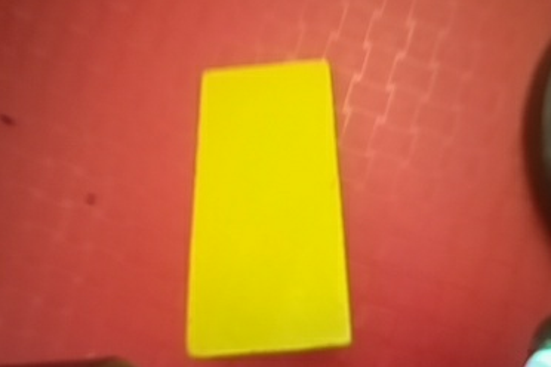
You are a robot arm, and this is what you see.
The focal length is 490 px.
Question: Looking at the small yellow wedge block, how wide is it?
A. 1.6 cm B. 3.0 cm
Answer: B

